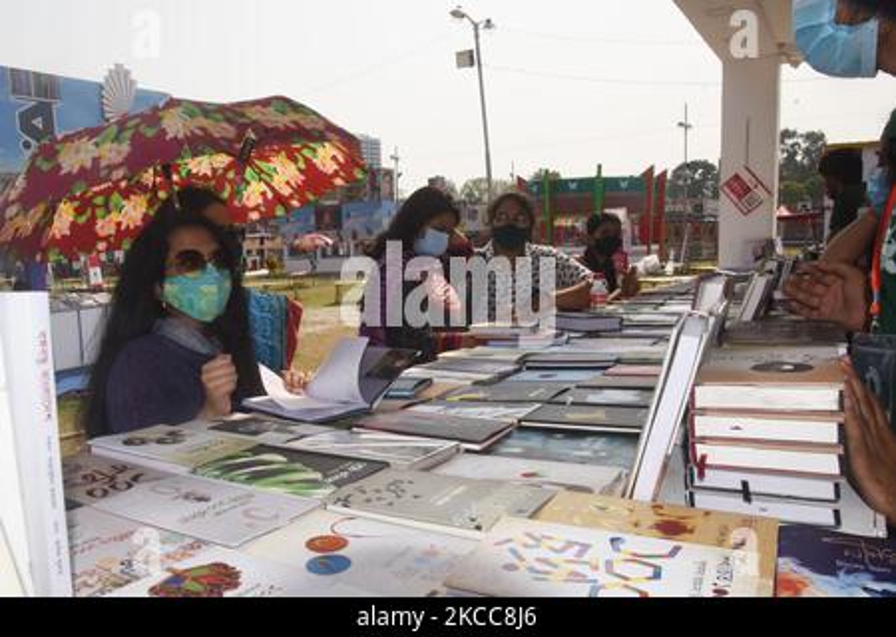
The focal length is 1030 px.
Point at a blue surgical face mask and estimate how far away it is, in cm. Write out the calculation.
Pixel: (200, 293)
Edges: (162, 295), (229, 291)
Apparent span = sqrt((229 - 162)^2 + (295 - 291)^2) = 67 px
Actual span: about 14.1 cm
Depth = focal length * actual span / apparent span = 1030 * 14.1 / 67 = 216.8 cm
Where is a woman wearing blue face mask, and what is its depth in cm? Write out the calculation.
Pixel: (174, 327)
Edges: (150, 424), (208, 192)
Apparent span = sqrt((208 - 150)^2 + (424 - 192)^2) = 239 px
Actual span: about 49.9 cm
Depth = focal length * actual span / apparent span = 1030 * 49.9 / 239 = 215.1 cm
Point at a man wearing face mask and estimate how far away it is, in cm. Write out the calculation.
Pixel: (520, 245)
Edges: (488, 208), (570, 309)
Apparent span = sqrt((570 - 488)^2 + (309 - 208)^2) = 130 px
Actual span: about 47.1 cm
Depth = focal length * actual span / apparent span = 1030 * 47.1 / 130 = 373.2 cm
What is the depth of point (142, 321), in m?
2.143
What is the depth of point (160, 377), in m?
2.046
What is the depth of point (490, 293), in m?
3.596
